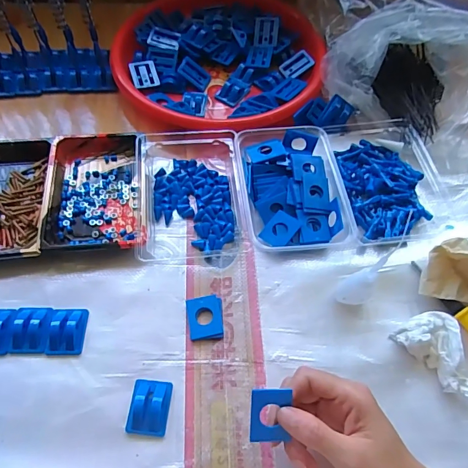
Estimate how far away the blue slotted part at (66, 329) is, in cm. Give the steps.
Edges: (66, 309), (66, 355)
Real size ≈ 4.4 cm
Apparent size = 355 − 309 = 46 px
Focal length ≈ 390 px
Depth = focal length × real size / apparent size = 390 × 4.4 / 46 = 37.3 cm
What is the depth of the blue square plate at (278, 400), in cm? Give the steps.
Edges: (270, 388), (270, 442)
Real size ≈ 4.1 cm
Apparent size = 442 − 388 = 54 px
Depth = focal length × real size / apparent size = 390 × 4.1 / 54 = 29.6 cm
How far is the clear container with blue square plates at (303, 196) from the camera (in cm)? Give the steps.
Edges: (296, 128), (296, 251)
Real size ≈ 14.2 cm
Apparent size = 251 − 128 = 123 px
Depth = focal length × real size / apparent size = 390 × 14.2 / 123 = 45.0 cm
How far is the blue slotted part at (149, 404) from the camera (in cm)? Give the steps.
Edges: (153, 380), (144, 435)
Real size ≈ 4.9 cm
Apparent size = √((153 − 144)² + (435 − 380)²) = 56 px
Depth = focal length × real size / apparent size = 390 × 4.9 / 56 = 34.1 cm
